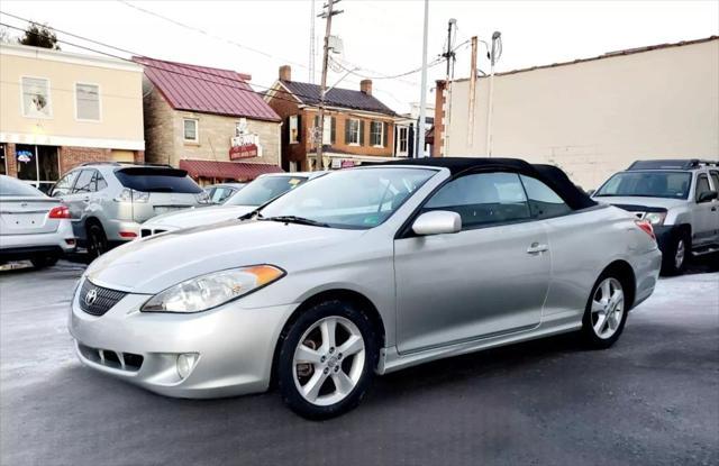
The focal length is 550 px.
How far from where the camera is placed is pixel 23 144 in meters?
23.0

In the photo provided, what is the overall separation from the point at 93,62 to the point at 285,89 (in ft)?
46.9

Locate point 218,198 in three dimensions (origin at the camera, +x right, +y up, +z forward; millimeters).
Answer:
(-3507, 866, 13625)

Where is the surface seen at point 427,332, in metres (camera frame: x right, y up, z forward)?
(0.43, -0.64, 3.50)

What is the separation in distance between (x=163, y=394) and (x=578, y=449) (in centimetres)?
221

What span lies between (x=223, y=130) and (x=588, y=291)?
27410mm

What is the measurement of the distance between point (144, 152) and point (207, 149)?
3138mm

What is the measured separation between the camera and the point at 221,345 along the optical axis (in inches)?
111

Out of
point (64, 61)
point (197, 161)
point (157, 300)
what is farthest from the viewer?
point (197, 161)

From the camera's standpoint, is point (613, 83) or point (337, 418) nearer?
point (337, 418)

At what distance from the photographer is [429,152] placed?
124ft

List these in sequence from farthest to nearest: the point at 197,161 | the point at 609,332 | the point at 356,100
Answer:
1. the point at 356,100
2. the point at 197,161
3. the point at 609,332

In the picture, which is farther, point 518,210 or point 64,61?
point 64,61

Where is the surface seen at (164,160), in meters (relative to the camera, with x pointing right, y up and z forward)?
(-10.22, 3.83, 28.72)

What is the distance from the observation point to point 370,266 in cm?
325

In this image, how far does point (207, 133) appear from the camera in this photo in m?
28.9

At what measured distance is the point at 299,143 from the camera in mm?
36000

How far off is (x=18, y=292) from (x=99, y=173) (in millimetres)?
2736

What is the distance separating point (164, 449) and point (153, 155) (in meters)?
28.7

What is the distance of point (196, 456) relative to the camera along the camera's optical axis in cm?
279

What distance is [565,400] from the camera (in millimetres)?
3549

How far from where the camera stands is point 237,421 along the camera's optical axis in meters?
3.21
